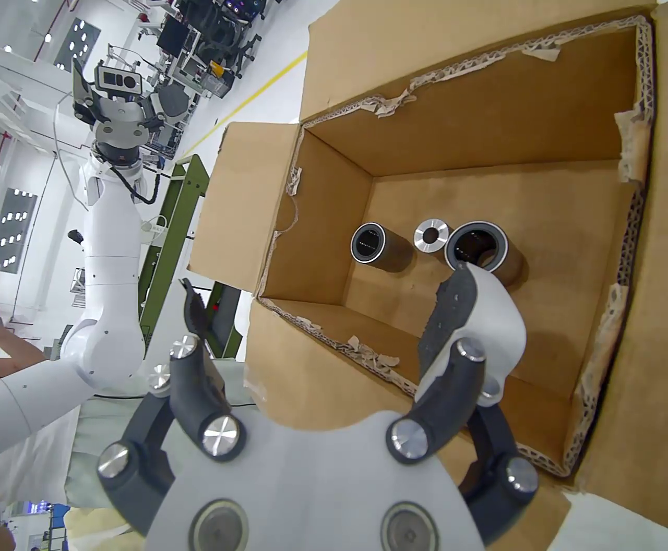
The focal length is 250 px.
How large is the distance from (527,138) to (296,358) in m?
0.295

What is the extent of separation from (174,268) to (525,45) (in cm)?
86.2

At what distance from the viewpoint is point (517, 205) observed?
0.250 m

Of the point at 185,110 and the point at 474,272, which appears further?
the point at 185,110

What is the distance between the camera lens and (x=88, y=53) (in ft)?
13.888

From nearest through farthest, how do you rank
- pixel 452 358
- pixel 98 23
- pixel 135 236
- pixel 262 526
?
pixel 262 526, pixel 452 358, pixel 135 236, pixel 98 23

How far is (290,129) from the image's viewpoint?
314 mm

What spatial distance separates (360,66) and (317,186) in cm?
14.2

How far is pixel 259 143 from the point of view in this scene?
0.330 m

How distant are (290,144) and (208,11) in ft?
14.527

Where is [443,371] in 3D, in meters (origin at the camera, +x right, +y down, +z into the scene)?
(0.035, 0.032, 0.071)

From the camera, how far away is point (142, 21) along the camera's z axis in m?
3.865

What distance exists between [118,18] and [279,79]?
4.940m

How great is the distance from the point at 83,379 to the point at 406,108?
56.2 cm

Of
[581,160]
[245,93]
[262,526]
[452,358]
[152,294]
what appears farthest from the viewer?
[245,93]

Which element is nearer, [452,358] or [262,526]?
[262,526]

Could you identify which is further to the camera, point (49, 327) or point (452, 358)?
point (49, 327)

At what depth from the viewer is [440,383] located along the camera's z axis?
69mm

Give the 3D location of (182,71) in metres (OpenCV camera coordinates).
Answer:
(-2.228, -3.053, 3.746)

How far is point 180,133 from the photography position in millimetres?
5045

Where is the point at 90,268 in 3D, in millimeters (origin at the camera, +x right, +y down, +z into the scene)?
(-381, 7, 390)

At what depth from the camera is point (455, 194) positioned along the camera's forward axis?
30.3 centimetres

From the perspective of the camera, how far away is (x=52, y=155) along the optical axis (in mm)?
4501
